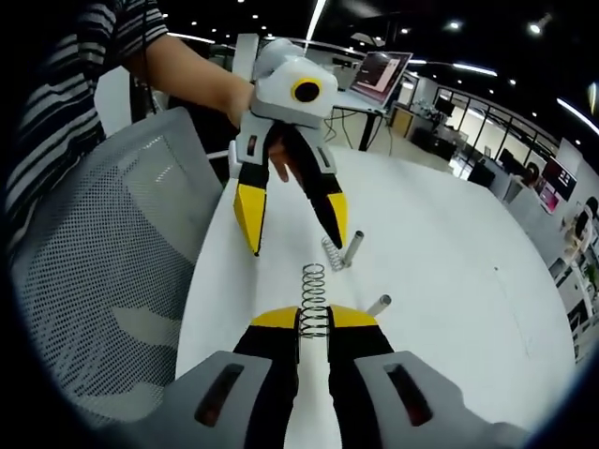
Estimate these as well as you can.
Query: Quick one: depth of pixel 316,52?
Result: 416.4 cm
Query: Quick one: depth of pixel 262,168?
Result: 15.2 cm
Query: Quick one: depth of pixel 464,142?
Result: 375.0 cm
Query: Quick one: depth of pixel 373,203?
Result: 38.2 cm
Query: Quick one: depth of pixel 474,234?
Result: 36.7 cm
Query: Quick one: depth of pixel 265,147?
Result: 16.7 cm
